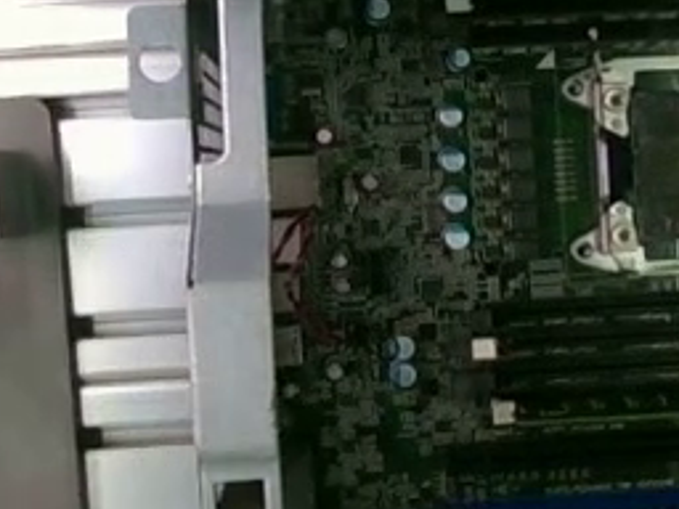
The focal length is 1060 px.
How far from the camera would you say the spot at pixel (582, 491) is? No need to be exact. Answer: 371 millimeters
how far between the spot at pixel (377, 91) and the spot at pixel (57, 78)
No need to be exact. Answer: 116 millimeters
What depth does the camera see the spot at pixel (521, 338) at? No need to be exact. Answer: 362 millimeters
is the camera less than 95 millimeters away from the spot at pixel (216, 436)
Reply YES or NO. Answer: NO
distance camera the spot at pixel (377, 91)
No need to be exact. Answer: 359 millimeters
